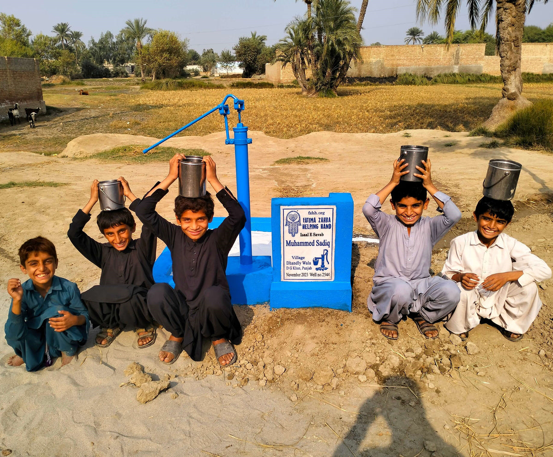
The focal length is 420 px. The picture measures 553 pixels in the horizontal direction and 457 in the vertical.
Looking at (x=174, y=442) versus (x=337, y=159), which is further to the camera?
(x=337, y=159)

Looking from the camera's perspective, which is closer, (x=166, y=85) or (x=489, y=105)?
(x=489, y=105)

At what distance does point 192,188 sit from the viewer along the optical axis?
282cm

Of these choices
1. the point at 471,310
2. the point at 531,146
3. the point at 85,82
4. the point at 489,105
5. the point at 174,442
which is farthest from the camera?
the point at 85,82

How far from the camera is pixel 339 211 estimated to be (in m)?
3.19

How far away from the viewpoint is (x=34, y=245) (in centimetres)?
273

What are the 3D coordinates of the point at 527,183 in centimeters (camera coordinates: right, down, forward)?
(397, -71, 664)

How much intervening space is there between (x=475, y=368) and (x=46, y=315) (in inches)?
114

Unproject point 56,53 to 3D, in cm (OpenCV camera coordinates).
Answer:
(-3363, -2689, 6425)

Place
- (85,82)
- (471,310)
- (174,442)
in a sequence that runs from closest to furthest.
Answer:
(174,442) < (471,310) < (85,82)

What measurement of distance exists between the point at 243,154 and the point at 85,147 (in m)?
9.37

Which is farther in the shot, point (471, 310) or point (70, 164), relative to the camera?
point (70, 164)

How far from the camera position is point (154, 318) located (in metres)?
2.96

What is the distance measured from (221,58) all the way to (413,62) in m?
42.4

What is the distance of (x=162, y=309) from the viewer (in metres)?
2.88

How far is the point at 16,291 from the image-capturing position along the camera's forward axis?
2.56 meters

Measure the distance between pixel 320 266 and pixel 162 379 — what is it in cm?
144

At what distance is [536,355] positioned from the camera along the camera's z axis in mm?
2900

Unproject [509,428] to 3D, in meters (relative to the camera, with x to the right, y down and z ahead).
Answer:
(1.29, 1.11, 2.32)

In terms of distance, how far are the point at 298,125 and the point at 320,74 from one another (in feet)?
45.7

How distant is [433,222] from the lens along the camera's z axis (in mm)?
3090

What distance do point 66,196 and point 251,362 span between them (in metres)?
5.33

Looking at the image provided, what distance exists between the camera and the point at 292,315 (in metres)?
3.35
